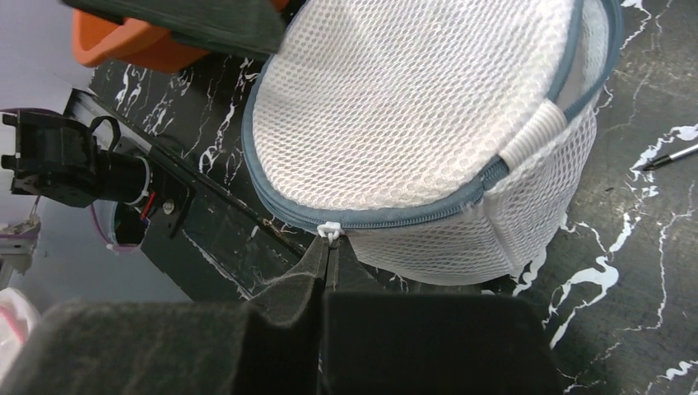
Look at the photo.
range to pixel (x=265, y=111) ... 18.1 centimetres
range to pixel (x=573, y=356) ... 22.3 centimetres
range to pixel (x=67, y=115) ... 65.4 centimetres
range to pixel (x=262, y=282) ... 35.8 centimetres
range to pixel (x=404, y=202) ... 12.9 centimetres
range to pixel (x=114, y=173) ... 42.4 centimetres
